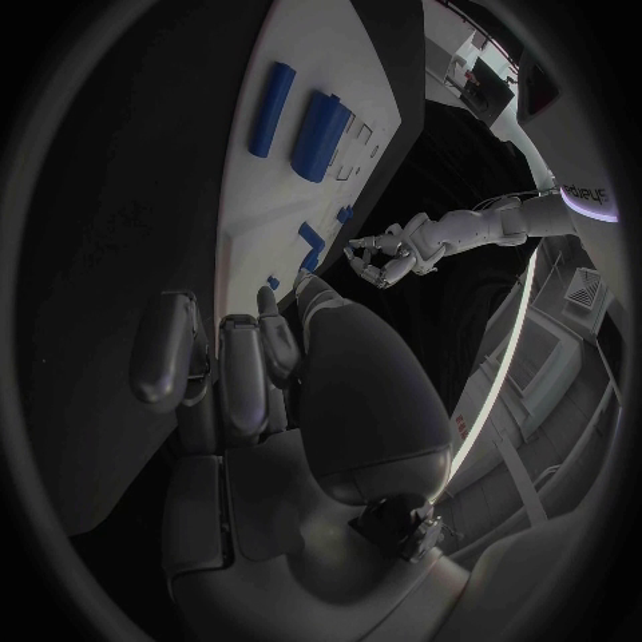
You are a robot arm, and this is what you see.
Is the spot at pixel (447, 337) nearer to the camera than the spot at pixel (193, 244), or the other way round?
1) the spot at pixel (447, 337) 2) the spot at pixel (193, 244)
2)
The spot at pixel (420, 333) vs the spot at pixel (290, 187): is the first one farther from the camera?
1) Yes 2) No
1)
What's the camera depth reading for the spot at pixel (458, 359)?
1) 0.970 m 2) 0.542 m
1)
